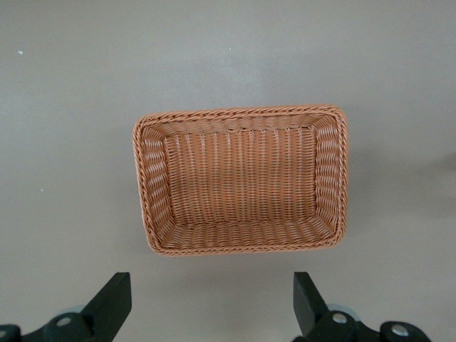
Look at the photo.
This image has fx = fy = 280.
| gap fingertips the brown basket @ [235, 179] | 34.9 centimeters |
